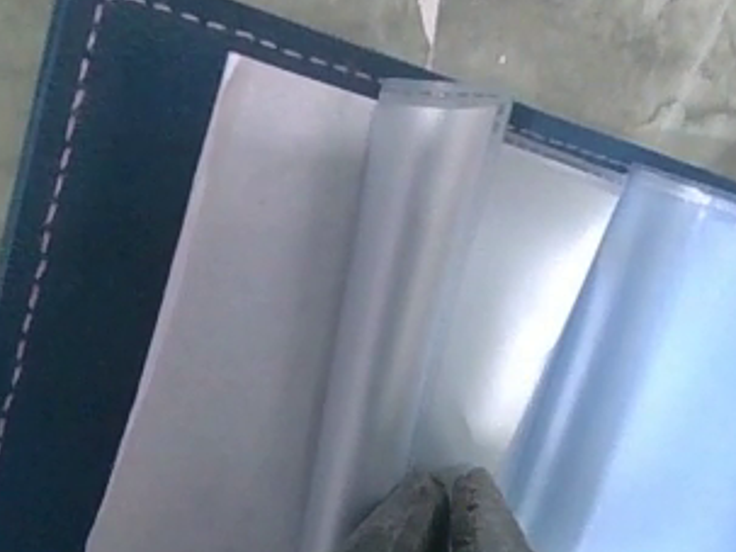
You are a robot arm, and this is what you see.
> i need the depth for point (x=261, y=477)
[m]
Roughly 0.133 metres
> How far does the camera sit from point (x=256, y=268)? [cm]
Roughly 12.5 centimetres
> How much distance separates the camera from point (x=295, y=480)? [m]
Roughly 0.134 metres
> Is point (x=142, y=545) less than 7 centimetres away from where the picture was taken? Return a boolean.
False
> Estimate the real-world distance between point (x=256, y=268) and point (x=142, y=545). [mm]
Roughly 37 millimetres
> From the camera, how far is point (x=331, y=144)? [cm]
Roughly 12.4 centimetres
